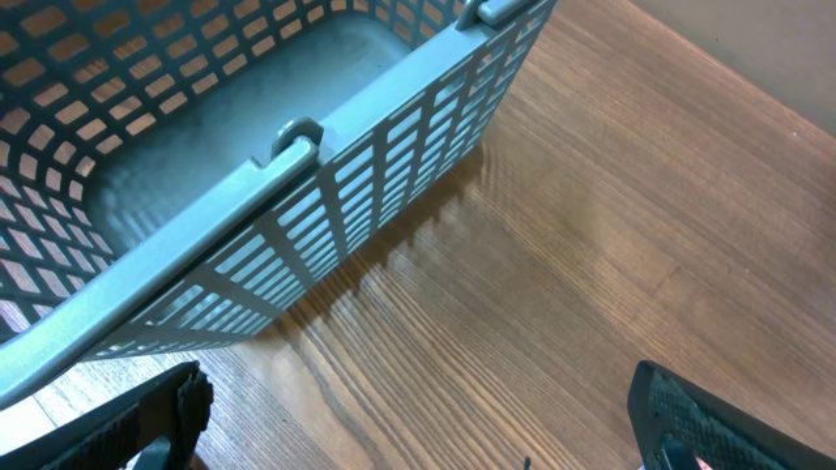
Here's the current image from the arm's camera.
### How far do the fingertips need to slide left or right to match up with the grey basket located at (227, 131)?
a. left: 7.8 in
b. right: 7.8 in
a

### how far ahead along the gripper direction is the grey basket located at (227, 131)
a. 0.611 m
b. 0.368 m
b

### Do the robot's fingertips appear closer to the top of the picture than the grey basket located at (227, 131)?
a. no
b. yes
a

